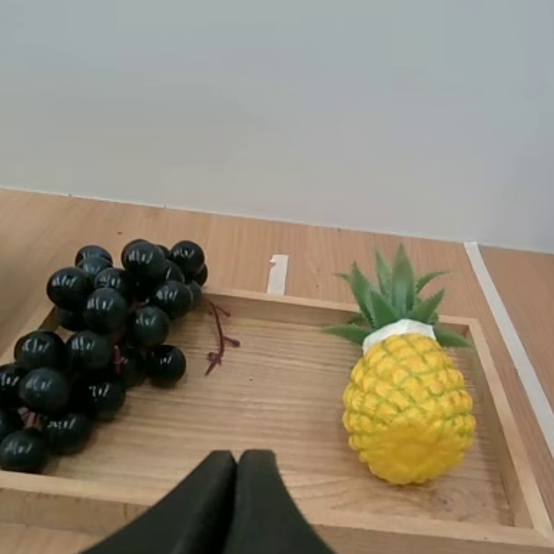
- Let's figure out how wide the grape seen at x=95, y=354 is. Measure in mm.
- ~20 millimeters
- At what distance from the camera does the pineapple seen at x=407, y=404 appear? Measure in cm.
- ~22.8 centimeters
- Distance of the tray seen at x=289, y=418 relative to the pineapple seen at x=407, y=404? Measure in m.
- ~0.080 meters
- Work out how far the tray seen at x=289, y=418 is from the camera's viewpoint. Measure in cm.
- ~28.8 centimeters
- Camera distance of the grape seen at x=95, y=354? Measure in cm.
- ~25.1 centimeters
